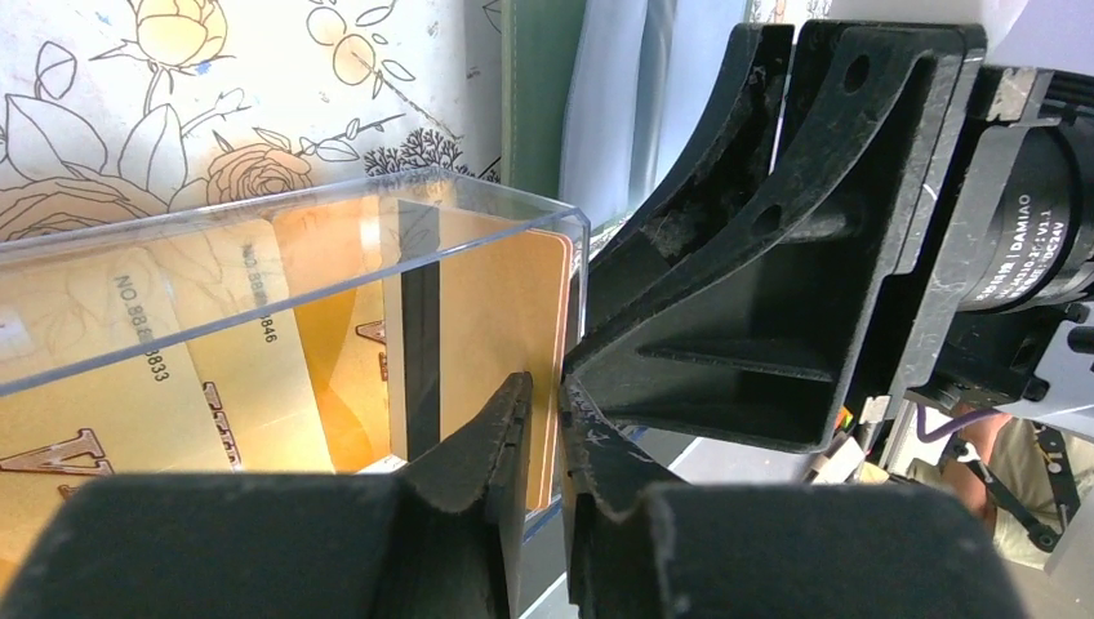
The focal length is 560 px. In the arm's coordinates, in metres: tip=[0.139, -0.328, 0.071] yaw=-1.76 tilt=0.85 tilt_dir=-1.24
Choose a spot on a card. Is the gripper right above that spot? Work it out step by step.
Card: at (218, 263)
Going straight down, the gripper lands at: (541, 385)
Gap right in the image ≈ -0.059 m
Gap up in the image ≈ 0.041 m
Image right, in the arm's axes = (cos(yaw), sin(yaw)) = (cos(-1.76), sin(-1.76)) = (-0.188, -0.982)
Image up, in the arm's axes = (-sin(yaw), cos(yaw)) = (0.982, -0.188)
Move = gap right * image right + gap up * image up = -0.059 * (-0.188, -0.982) + 0.041 * (0.982, -0.188) = (0.051, 0.050) m
New position = tip + move = (0.139, -0.328) + (0.051, 0.050) = (0.190, -0.278) m
Distance to move = sqrt(0.051^2 + 0.050^2) = 0.071 m
Lined up (within 0.02 m)? 0.071 >= 0.02, so no
